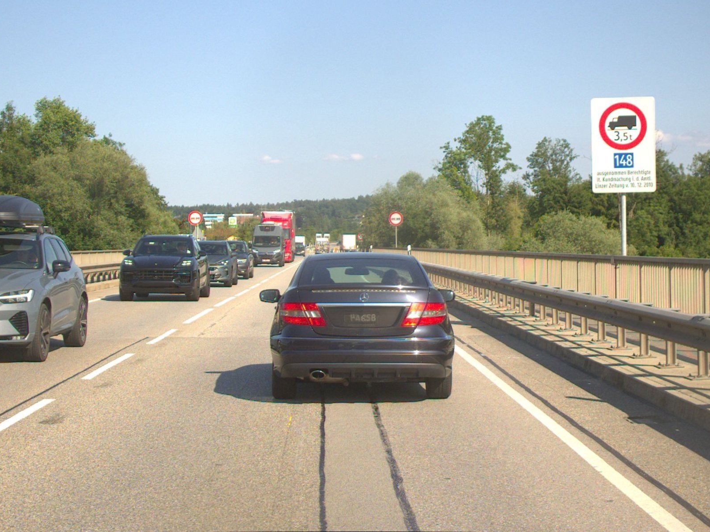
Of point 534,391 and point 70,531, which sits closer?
point 70,531

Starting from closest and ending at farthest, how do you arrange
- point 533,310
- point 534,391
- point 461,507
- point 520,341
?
point 461,507 < point 534,391 < point 520,341 < point 533,310

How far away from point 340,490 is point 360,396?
4.14 meters

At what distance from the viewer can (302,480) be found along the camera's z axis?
976 centimetres

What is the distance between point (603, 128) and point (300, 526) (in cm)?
1676

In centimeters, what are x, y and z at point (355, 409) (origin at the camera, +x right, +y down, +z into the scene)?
(0, 128, 1359)

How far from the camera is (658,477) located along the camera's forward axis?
394 inches

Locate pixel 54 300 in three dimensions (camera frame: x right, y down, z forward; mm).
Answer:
(-3688, 427, 18617)

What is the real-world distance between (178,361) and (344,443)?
8192 mm

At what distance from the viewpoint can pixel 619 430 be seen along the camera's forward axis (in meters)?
12.4

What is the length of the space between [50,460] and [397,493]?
106 inches

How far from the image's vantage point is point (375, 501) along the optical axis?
9.08m

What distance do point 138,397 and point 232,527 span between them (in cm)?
690

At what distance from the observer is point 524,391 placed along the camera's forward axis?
1561 cm

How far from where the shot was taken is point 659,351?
17.0m

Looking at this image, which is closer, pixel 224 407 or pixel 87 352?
pixel 224 407

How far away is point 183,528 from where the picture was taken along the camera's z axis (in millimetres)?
8067

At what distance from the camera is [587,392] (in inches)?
616

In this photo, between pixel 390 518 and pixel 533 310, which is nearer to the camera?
pixel 390 518

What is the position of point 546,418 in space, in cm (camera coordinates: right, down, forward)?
(167, 132, 1326)

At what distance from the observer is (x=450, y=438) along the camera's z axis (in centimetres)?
1189

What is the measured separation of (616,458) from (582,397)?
4301 mm

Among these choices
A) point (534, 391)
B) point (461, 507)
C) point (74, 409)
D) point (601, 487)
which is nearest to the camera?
point (461, 507)
